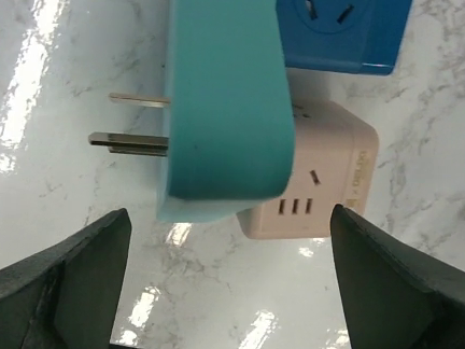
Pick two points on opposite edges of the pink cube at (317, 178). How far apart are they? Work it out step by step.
Physical size ≈ 6.7 cm
Endpoints: (288, 238), (350, 113)
Size in the image = sqrt((350 - 288)^2 + (238 - 113)^2) = 140 px
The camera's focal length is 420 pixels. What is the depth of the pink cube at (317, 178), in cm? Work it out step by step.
Depth = focal length * physical size / size in the image = 420 * 6.7 / 140 = 20.1 cm
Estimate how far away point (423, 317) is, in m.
0.078
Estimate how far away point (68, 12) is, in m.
0.189
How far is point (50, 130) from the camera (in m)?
0.208
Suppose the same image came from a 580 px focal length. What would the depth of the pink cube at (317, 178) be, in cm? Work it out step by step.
Depth = focal length * physical size / size in the image = 580 * 6.7 / 140 = 27.8 cm
